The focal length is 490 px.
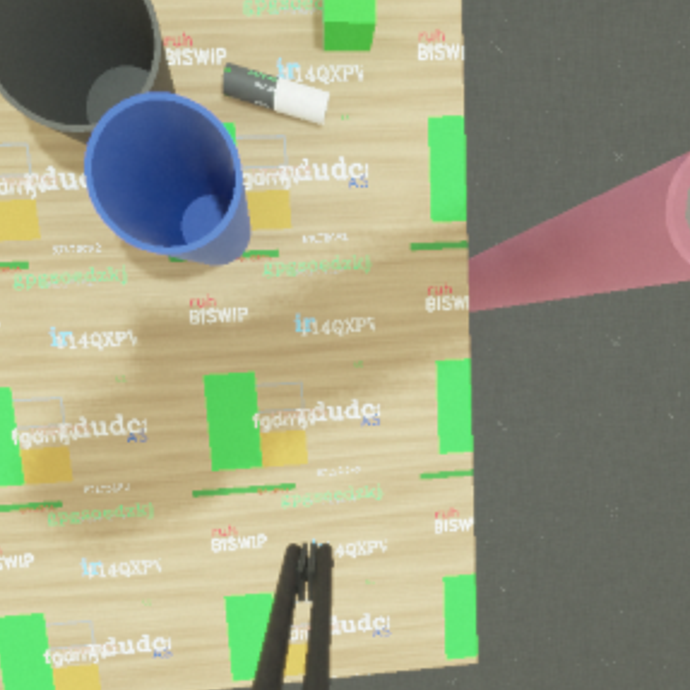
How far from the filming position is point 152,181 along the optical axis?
280mm

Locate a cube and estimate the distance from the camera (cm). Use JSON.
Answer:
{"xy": [347, 8], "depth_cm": 31.2}

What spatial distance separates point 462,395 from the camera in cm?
34.9

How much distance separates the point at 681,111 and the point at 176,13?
1053mm

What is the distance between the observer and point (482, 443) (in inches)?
39.16

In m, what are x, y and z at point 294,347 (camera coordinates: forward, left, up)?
(0.342, 0.033, -0.006)

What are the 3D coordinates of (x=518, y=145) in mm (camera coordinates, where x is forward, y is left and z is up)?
(993, -341, 371)

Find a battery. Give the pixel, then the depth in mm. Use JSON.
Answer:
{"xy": [275, 92], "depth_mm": 322}

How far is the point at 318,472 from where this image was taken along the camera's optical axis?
0.343 m

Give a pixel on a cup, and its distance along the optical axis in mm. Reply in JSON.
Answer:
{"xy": [169, 179], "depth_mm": 293}

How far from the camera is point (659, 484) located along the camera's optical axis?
3.342 ft

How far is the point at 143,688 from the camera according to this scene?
0.337m

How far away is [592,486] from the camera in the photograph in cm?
101.0

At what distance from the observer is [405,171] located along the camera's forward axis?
0.345 meters
